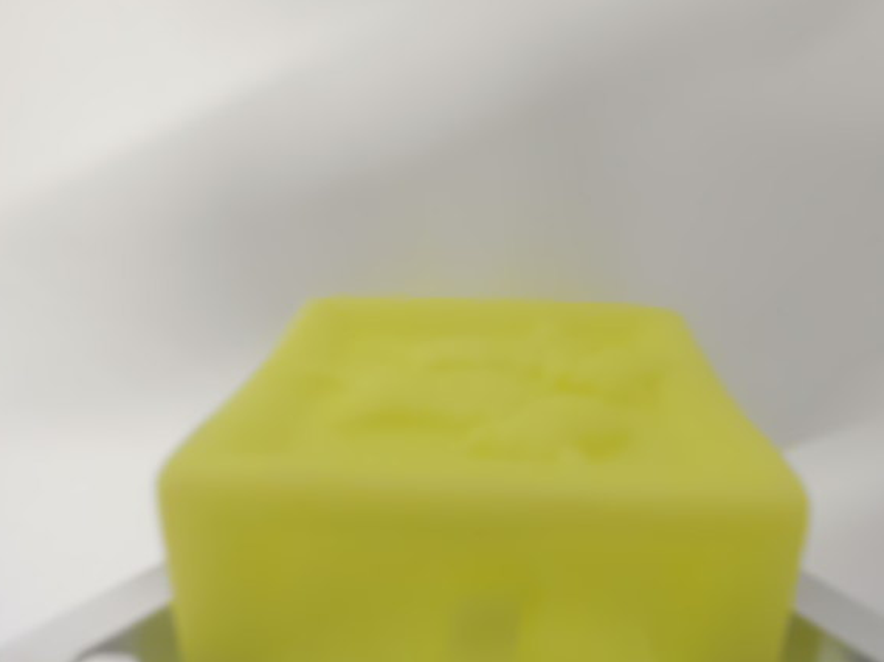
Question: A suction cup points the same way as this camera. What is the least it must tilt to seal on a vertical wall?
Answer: 71 deg

